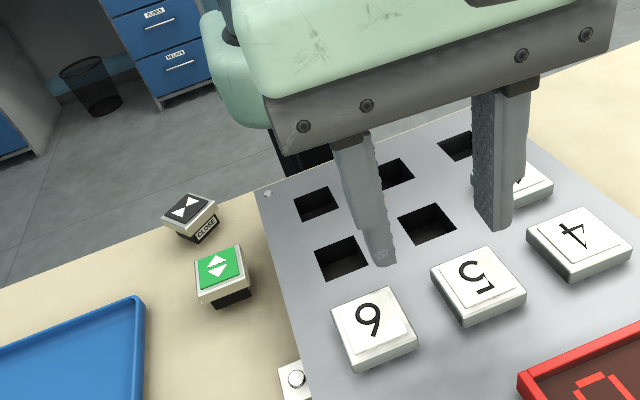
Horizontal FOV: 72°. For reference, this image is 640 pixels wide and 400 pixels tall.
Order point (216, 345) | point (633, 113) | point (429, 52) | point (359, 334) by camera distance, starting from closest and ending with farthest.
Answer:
1. point (429, 52)
2. point (359, 334)
3. point (216, 345)
4. point (633, 113)

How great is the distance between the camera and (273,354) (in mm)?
263

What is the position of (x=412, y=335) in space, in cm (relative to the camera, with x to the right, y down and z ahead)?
(4.3, 6.3, 20.2)

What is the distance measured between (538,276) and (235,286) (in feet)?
0.581

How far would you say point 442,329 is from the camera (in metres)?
0.211

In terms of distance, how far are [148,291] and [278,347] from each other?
123mm

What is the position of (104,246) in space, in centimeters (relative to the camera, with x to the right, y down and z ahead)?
(-84.7, 18.3, 171.9)

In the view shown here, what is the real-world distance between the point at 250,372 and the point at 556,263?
0.583 feet

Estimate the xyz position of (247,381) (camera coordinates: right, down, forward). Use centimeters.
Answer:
(-4.2, 10.6, 25.5)

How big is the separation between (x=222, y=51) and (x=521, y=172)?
39.0 cm

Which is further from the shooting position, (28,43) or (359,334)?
(28,43)

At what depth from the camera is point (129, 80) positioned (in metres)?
3.036

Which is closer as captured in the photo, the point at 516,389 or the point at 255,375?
the point at 516,389

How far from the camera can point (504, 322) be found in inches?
8.12

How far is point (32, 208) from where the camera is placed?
2.078 m

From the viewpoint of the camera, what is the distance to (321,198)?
0.319 metres

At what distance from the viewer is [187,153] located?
82.47 inches

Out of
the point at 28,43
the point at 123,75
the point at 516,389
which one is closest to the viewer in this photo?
the point at 516,389

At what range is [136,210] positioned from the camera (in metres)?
1.848

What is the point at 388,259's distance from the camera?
20.3cm

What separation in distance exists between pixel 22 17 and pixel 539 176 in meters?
3.226

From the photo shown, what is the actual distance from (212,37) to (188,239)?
0.291 meters

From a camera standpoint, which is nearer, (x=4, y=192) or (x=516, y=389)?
(x=516, y=389)
